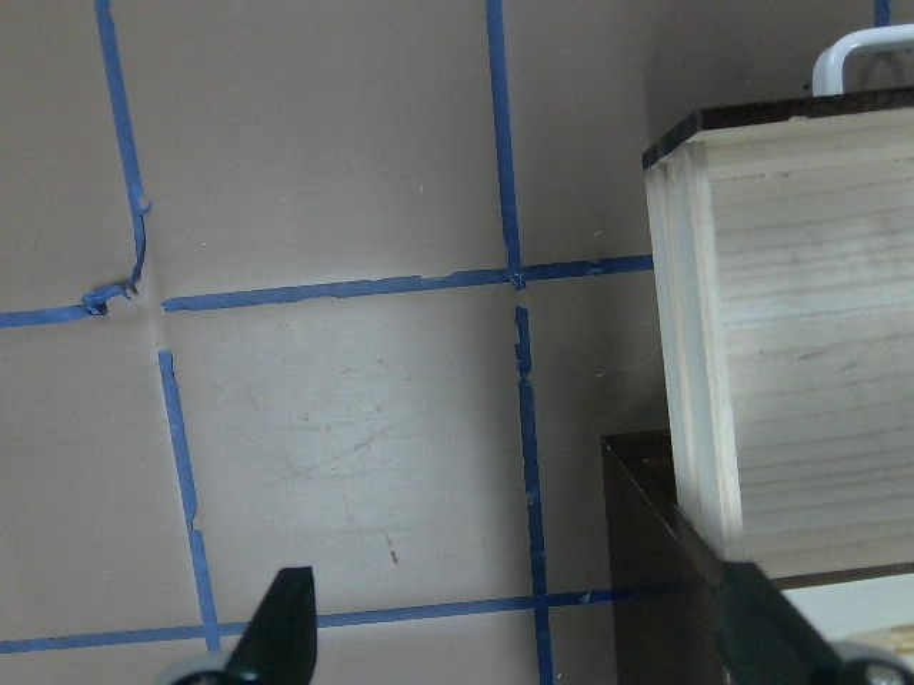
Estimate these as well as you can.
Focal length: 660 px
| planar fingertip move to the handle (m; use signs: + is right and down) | (+0.174, -0.177) |
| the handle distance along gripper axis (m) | 0.155 |
